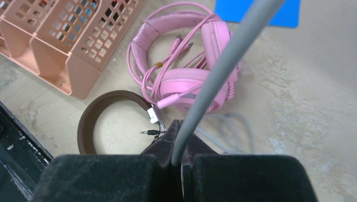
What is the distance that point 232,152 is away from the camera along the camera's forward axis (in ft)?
1.042

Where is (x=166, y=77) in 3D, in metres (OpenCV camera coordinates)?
(-0.022, -0.039, 0.263)

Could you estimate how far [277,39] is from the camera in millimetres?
343

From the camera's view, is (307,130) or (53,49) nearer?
(307,130)

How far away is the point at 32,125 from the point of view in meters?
0.375

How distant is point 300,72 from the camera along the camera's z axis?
0.328 meters

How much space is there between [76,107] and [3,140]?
16.5 cm

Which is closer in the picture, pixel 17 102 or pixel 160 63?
pixel 160 63

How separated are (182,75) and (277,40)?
0.220m

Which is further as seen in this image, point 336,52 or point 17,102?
point 17,102

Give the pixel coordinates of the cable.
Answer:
[219, 71]

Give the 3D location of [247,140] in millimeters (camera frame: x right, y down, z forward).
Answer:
(115, 64, 318)

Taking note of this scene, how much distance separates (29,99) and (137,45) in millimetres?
270

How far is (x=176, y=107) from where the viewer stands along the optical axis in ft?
0.939

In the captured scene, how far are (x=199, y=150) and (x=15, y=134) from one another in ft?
1.493

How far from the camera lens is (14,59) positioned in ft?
1.189

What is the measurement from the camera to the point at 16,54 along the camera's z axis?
0.365 m

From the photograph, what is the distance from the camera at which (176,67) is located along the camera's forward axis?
0.359 meters
